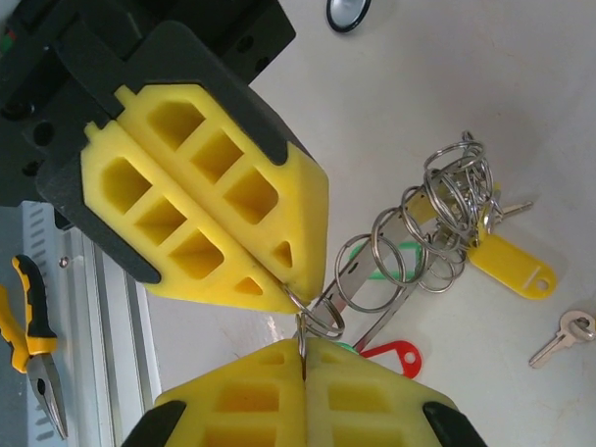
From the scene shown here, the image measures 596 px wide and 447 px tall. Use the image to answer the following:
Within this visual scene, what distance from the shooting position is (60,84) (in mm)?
93

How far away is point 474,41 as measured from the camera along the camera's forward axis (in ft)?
0.848

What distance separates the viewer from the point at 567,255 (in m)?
0.208

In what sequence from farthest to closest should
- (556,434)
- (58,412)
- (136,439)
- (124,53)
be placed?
(58,412) → (556,434) → (124,53) → (136,439)

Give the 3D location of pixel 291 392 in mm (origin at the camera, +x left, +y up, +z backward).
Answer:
(1, -29, -67)

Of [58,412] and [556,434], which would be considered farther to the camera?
[58,412]

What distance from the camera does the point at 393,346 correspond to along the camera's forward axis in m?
0.227

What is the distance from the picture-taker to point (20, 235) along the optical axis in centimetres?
36.4

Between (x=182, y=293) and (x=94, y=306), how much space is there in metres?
0.263

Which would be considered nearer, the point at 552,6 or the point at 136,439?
the point at 136,439

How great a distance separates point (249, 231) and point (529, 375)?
0.619 ft

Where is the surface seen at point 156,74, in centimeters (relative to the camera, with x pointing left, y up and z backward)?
(3.1, 3.3, -8.4)

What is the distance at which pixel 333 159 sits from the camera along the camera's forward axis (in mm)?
273

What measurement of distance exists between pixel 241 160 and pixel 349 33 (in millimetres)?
255

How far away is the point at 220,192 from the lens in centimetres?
8.8

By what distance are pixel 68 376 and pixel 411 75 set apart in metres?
0.346

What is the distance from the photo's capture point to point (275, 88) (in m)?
0.307
